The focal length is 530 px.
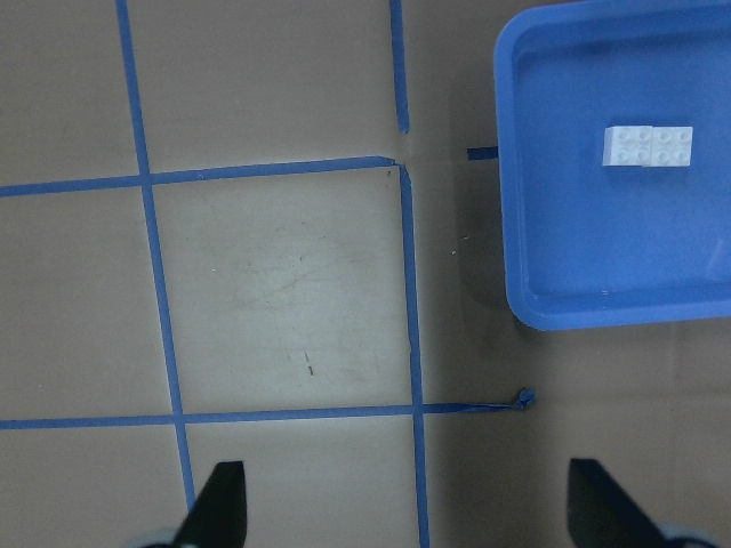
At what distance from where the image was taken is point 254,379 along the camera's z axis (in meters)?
0.523

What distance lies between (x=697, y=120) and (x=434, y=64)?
231 mm

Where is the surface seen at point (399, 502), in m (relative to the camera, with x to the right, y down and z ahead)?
(0.031, 0.230, 0.538)

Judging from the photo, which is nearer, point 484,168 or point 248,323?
point 484,168

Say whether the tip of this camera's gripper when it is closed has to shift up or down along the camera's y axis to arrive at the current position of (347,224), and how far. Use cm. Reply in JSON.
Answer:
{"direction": "up", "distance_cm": 10.5}

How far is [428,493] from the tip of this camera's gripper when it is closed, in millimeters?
411

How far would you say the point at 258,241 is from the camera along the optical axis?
0.498 m

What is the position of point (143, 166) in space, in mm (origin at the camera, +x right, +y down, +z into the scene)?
(-209, -102, 491)

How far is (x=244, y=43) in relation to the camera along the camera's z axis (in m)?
0.466

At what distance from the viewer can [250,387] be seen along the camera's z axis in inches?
20.66

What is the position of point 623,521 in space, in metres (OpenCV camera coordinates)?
(0.055, 0.053, 0.114)

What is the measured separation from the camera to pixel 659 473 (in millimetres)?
515

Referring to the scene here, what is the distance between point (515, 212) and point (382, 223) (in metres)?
0.119

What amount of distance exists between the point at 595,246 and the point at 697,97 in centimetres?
14.9

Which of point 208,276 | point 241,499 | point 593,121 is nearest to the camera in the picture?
point 241,499

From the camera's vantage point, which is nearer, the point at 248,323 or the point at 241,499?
the point at 241,499

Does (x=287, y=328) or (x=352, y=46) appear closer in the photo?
(x=352, y=46)

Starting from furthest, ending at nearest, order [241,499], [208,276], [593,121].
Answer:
[208,276]
[593,121]
[241,499]

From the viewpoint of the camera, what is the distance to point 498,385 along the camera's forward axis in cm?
50.9

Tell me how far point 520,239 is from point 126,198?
36.7 centimetres

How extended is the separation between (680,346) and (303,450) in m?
0.374

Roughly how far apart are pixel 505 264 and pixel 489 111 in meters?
0.135

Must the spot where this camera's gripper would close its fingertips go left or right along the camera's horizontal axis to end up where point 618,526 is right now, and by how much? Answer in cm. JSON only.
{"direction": "right", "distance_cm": 4.2}

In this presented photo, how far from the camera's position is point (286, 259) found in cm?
49.9

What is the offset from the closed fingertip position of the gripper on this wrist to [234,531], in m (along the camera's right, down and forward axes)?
(-0.046, 0.007, -0.027)

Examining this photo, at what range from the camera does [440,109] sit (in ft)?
1.530

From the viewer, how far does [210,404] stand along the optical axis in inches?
20.89
